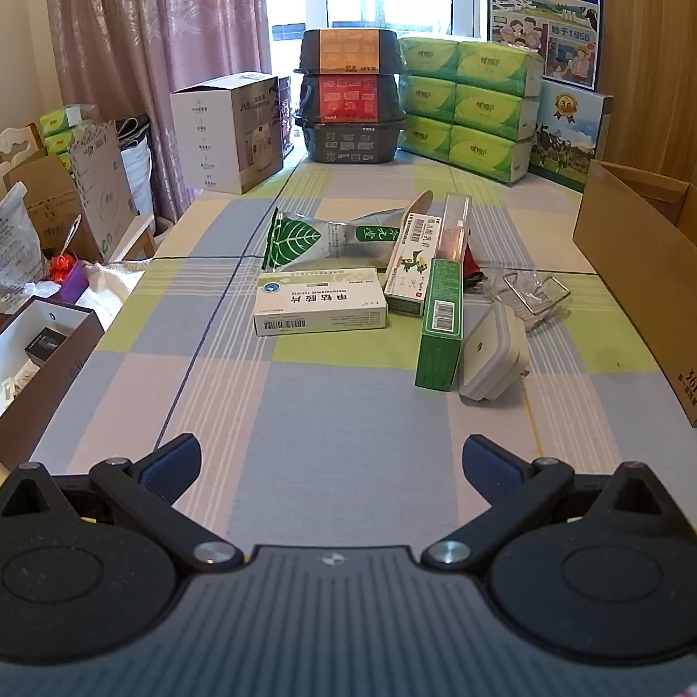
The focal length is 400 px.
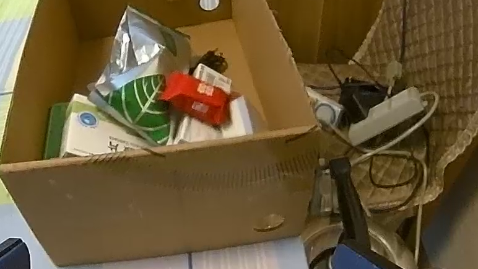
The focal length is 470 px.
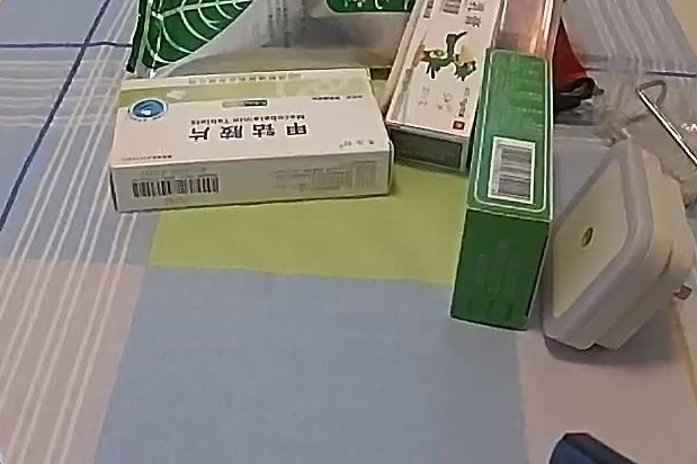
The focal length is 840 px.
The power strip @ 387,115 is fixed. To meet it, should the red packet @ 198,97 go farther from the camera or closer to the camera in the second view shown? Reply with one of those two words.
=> farther
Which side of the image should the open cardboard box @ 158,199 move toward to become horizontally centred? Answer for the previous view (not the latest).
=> right
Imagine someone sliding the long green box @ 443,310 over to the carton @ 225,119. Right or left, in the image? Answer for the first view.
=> left
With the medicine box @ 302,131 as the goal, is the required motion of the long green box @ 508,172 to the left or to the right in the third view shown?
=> left
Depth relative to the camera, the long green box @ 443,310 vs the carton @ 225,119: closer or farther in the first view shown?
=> closer
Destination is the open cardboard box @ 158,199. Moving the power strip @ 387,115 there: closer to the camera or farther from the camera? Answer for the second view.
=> closer
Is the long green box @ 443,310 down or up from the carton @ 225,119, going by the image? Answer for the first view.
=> down
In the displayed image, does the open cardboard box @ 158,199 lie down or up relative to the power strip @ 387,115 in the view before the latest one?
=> down
